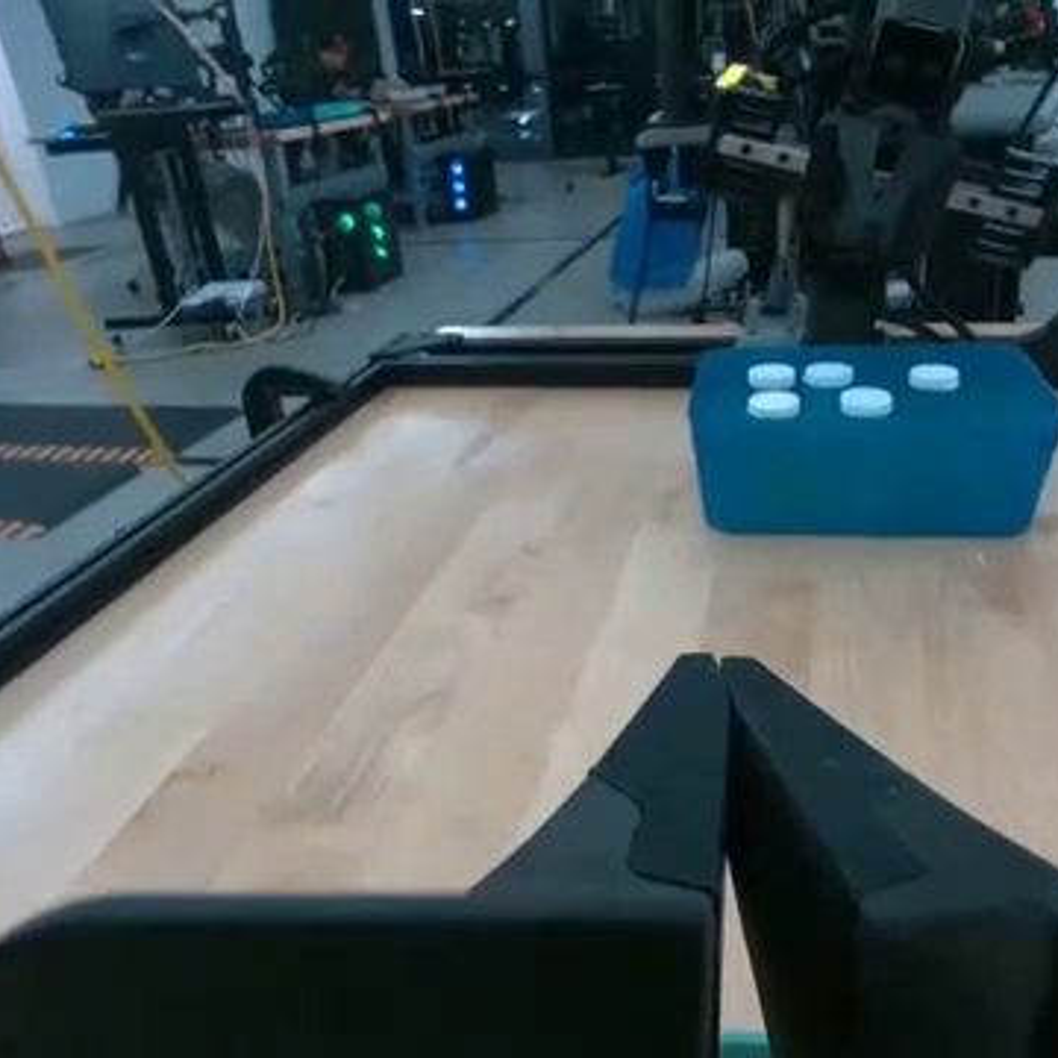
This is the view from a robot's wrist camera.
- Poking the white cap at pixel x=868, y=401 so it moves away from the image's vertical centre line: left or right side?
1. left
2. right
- 1
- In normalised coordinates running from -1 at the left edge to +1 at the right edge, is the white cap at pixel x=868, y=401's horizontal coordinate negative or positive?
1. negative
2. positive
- 2
